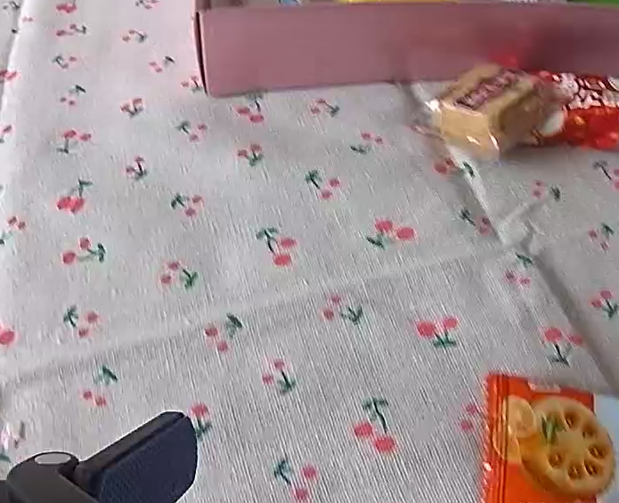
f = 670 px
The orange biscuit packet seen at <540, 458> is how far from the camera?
0.176m
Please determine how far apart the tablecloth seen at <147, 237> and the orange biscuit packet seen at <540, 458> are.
0.158m
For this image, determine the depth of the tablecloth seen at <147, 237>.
0.244m
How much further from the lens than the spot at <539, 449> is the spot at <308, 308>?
0.045m
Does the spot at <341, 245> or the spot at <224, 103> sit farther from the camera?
the spot at <224, 103>
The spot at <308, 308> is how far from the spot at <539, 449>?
0.089m
